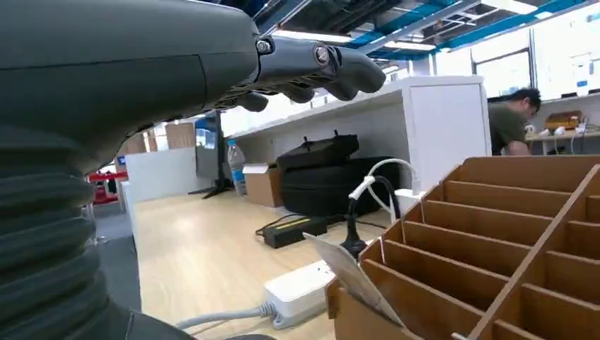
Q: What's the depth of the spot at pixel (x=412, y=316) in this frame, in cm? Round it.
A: 18 cm
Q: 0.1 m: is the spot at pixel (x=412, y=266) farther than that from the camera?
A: yes
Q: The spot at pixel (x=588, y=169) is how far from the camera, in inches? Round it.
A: 8 in
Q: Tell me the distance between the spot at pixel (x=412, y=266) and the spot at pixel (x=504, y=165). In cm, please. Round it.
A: 11 cm
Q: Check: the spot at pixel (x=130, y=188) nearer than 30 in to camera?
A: no
